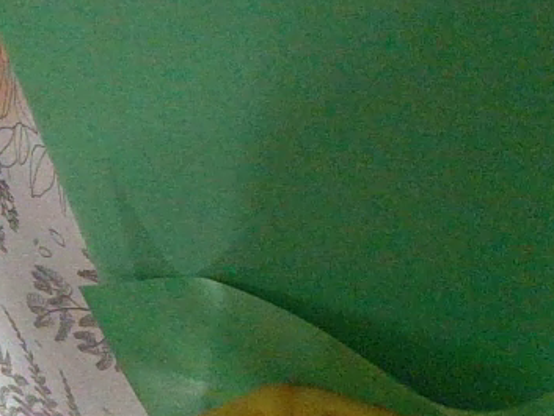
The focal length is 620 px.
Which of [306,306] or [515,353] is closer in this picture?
[515,353]

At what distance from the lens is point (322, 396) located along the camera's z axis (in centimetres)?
8.5

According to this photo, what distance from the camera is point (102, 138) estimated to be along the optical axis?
103mm

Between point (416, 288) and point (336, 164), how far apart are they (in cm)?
1.7

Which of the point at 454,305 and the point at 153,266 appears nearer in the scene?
the point at 454,305

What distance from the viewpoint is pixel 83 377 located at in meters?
0.15

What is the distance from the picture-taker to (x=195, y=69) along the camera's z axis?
81mm

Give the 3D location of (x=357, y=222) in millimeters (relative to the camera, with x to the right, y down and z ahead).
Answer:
(9, 2, 72)

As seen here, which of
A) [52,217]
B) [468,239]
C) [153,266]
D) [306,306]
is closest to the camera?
[468,239]

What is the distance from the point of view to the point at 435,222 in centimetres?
6.5

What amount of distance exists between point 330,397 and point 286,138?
3.6 centimetres

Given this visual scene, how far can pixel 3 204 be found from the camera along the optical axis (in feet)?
0.48

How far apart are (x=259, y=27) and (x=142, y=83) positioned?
26mm

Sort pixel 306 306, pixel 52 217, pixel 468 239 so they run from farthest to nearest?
pixel 52 217 → pixel 306 306 → pixel 468 239

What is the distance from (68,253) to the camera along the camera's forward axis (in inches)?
5.15

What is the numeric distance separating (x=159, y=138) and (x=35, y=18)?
0.110ft

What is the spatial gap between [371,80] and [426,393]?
0.04 meters

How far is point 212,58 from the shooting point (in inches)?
3.07

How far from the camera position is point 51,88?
10.8 cm

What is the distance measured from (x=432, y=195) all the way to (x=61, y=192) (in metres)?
0.08

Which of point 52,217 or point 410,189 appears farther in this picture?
point 52,217

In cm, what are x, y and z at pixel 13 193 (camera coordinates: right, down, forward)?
(-5.9, -0.3, 13.9)

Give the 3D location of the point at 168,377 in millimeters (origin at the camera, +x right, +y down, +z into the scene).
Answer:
(-20, 31, 115)
